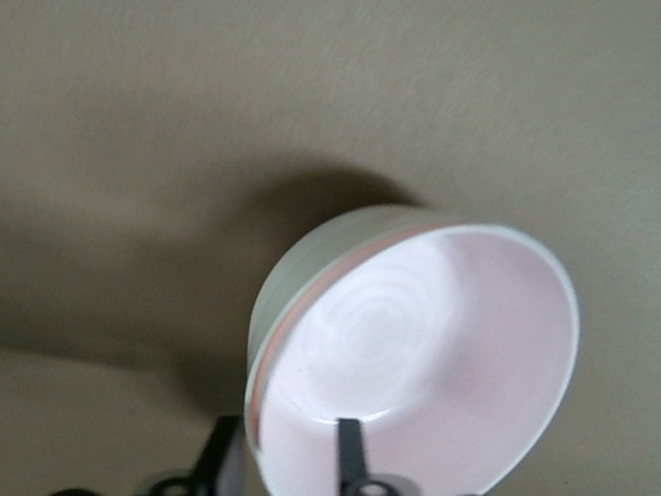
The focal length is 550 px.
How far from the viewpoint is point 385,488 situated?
11.8 cm

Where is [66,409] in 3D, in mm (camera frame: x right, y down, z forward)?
(-93, 57, 189)

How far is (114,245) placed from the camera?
6.85 inches

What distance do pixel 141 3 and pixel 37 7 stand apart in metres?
0.03

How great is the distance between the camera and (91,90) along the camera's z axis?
0.15 metres

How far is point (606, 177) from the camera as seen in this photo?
0.23 metres

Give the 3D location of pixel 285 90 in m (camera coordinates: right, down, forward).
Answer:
(-0.014, -0.049, 0.173)

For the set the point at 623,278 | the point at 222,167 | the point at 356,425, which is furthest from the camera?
the point at 623,278

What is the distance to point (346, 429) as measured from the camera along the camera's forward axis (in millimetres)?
151

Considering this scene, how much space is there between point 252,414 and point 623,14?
0.19 m

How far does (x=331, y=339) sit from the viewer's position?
20.2 cm

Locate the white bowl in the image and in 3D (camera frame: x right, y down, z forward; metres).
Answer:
[306,274], at (-0.007, 0.008, 0.156)

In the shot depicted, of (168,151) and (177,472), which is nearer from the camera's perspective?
(168,151)

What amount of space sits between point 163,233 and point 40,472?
102 millimetres

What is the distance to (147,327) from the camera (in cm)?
18.8

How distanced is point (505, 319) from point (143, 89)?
0.15m

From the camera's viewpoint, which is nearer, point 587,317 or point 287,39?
point 287,39

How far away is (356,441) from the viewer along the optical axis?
0.479 ft
